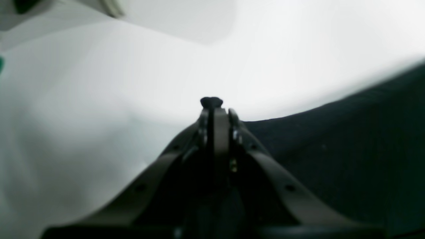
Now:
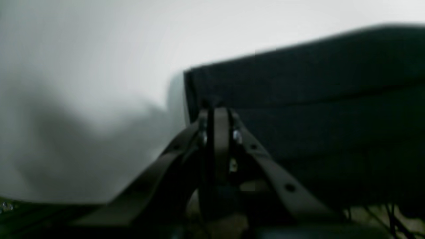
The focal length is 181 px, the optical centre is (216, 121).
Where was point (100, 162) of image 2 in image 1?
out of view
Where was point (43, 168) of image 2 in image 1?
out of view
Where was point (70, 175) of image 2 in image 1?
out of view
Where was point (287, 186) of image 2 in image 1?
on the gripper
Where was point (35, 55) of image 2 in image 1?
out of view
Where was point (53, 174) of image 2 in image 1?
out of view
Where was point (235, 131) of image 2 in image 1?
on the gripper
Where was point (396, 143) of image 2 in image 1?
out of view
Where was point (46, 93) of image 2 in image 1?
out of view
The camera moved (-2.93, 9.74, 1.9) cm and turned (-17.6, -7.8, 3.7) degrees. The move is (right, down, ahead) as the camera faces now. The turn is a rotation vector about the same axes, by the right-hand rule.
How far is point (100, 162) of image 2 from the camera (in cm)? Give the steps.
Match in image 1: out of view, so can't triangulate
Estimated depth ~ 25.3 cm
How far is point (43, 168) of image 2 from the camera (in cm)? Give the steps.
Match in image 1: out of view, so can't triangulate
Estimated depth ~ 27.8 cm
